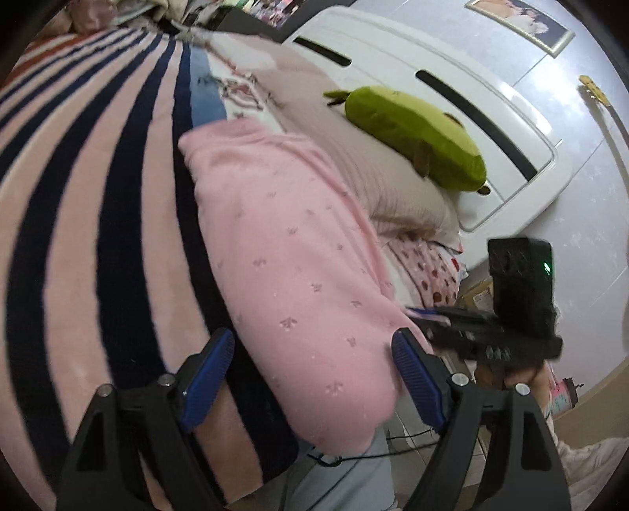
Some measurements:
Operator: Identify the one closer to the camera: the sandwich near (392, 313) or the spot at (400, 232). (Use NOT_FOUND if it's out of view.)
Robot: NOT_FOUND
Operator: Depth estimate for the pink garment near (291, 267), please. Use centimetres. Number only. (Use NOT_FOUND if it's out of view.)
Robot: 12.1
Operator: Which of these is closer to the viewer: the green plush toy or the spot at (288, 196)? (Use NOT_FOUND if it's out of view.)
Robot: spot at (288, 196)
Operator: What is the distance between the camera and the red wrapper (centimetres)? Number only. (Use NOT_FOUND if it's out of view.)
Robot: NOT_FOUND
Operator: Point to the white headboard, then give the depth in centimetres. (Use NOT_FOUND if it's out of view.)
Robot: (452, 98), 53.4 cm
